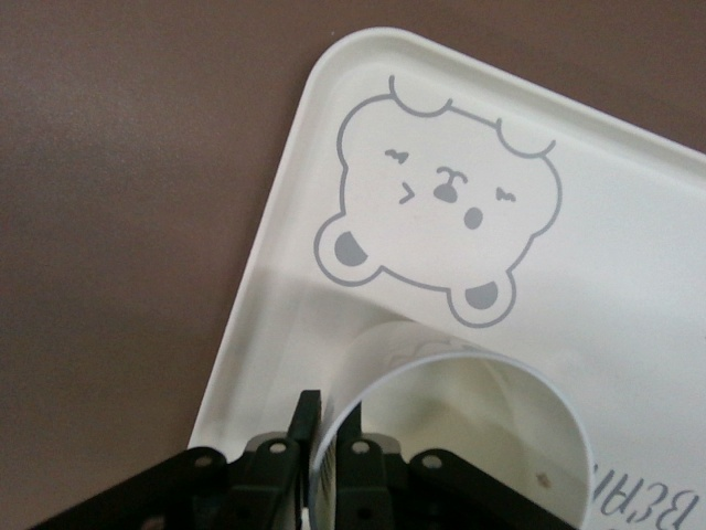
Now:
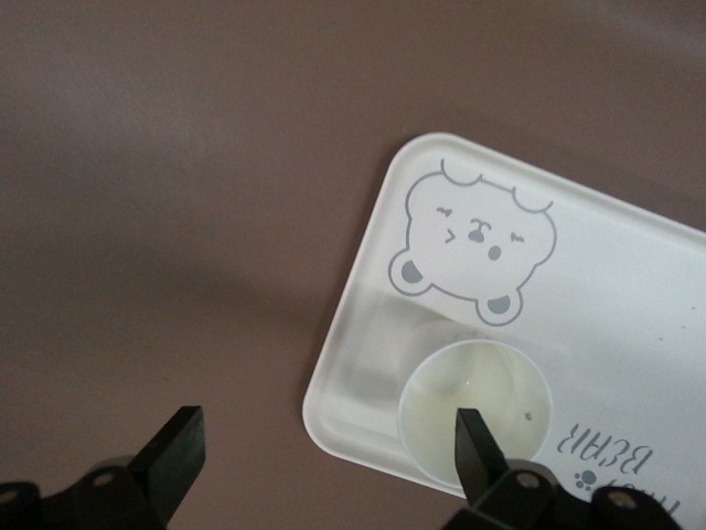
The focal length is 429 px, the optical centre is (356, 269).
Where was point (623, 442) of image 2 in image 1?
[660, 486]
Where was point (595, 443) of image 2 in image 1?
[621, 490]
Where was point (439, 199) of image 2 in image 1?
[389, 137]
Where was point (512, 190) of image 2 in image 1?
[496, 123]
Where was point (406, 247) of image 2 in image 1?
[341, 212]
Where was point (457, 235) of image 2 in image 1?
[417, 192]
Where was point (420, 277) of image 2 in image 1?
[364, 257]
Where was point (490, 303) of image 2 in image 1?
[468, 293]
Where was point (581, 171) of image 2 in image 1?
[595, 97]
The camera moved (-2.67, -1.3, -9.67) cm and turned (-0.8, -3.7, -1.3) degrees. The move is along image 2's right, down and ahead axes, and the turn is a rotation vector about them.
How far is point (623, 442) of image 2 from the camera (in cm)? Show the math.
Match in image 1: (660, 486)
Lens distortion: small
Corrected for the turn = (660, 486) rotated by (0.8, 3.7, 1.3) degrees = (696, 496)
Disparity in x = 696 - 623 = 73 px
Pixels from centre = 696 - 356 = 340 px
Depth = (focal length * move right - pixels from centre * move ahead) / disparity = (429 * (-2.67) - 340 * (-9.67)) / 73 = (-1145.43 - (-3287.8)) / 73 = 2142.37 / 73 = 29.3 cm
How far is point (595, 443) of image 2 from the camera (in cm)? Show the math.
Match in image 1: (621, 490)
Lens distortion: small
Corrected for the turn = (621, 490) rotated by (0.8, 3.7, 1.3) degrees = (653, 498)
Disparity in x = 653 - 595 = 58 px
Pixels from centre = 653 - 356 = 297 px
Depth = (focal length * move right - pixels from centre * move ahead) / disparity = (429 * (-2.67) - 297 * (-9.67)) / 58 = (-1145.43 - (-2871.99)) / 58 = 1726.56 / 58 = 29.8 cm
